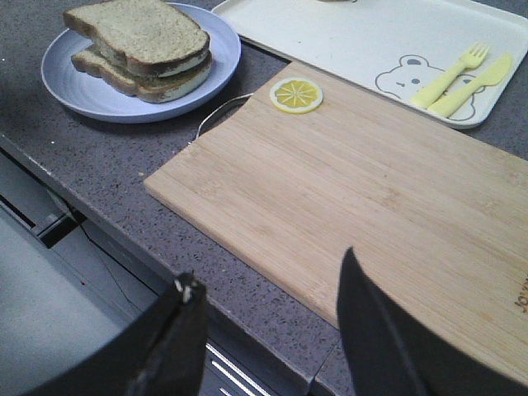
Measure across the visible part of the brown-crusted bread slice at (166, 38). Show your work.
True span ≈ 12.9 cm
Endpoints: (89, 38), (209, 38)
Apparent span = 209 - 89 = 120 px
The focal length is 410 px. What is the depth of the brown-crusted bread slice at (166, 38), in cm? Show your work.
Distance = focal length × true span / apparent span = 410 × 12.9 / 120 = 44.1 cm
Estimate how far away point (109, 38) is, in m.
0.431
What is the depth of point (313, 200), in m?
0.355
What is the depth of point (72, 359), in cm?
109.0
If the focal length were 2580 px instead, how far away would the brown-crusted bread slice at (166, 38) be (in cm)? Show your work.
Distance = focal length × true span / apparent span = 2580 × 12.9 / 120 = 277.4 cm
